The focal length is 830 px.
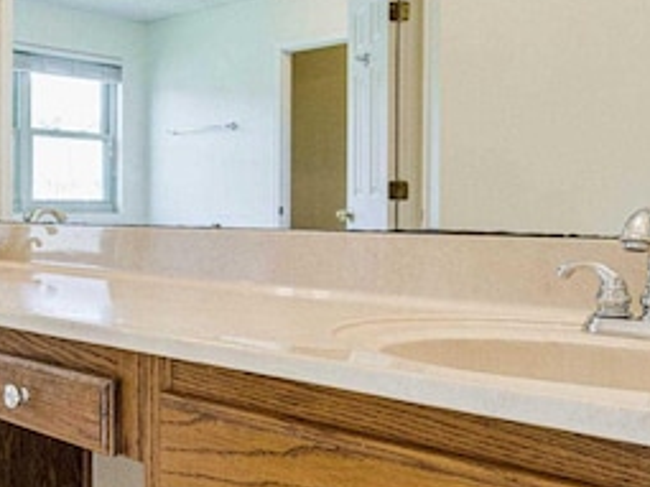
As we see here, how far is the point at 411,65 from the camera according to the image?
134 centimetres

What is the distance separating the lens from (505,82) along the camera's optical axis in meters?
1.24

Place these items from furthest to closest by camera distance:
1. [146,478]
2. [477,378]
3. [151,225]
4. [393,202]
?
1. [151,225]
2. [393,202]
3. [146,478]
4. [477,378]

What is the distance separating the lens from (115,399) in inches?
36.0

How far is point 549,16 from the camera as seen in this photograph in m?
1.20

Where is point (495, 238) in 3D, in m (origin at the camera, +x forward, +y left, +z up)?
(1.24, -0.22, 0.01)

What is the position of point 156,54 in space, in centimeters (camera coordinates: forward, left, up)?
(169, 35, 39)

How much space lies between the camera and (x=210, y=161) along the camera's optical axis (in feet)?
5.21

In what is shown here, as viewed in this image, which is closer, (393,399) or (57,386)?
(393,399)

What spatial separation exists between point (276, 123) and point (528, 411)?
38.4 inches

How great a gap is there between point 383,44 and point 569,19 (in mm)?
294

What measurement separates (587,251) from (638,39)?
0.88ft

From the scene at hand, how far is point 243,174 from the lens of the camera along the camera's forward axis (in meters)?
1.54

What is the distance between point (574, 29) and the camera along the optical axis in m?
1.18

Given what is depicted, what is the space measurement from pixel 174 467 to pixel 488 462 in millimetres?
341

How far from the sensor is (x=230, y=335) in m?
0.86

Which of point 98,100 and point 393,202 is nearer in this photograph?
point 393,202

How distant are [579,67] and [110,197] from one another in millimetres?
973

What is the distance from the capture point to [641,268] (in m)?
1.13

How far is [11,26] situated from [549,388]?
1.61m

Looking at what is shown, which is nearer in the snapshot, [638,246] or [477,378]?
[477,378]

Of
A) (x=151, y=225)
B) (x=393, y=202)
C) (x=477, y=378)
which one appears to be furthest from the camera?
(x=151, y=225)

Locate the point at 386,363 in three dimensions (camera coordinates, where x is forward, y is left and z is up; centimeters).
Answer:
(74, -5, -10)
